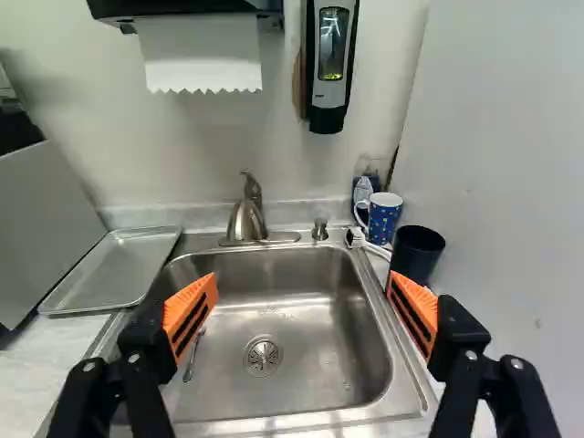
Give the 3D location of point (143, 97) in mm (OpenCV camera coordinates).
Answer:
(-397, -330, 539)

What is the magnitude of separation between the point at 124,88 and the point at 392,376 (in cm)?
85.6

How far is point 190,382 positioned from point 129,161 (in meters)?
0.632

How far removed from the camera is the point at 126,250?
64.6 centimetres

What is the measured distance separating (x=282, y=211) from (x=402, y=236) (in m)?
0.406

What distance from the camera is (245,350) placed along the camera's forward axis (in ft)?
2.055

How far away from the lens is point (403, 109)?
60.8cm

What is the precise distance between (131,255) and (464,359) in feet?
2.550

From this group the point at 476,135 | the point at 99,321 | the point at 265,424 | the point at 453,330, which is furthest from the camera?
the point at 99,321

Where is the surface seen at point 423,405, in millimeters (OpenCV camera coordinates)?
(194, 281, 338)

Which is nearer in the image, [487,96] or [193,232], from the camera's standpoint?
[487,96]

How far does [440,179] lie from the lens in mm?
457

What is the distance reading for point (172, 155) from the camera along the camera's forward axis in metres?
0.631

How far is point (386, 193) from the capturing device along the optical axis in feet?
2.105

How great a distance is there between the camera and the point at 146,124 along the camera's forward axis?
1.887 feet

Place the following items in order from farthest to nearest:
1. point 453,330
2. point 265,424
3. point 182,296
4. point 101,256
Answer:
point 101,256 > point 265,424 > point 182,296 > point 453,330

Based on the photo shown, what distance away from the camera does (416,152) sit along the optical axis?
0.536 meters

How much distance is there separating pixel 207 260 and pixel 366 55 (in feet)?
2.294

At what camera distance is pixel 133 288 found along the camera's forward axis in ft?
1.715

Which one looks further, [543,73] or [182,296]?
[543,73]

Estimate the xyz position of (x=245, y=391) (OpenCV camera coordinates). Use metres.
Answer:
(-0.141, 0.410, 0.542)

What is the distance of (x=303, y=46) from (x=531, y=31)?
39.5 centimetres

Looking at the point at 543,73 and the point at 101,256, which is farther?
the point at 101,256
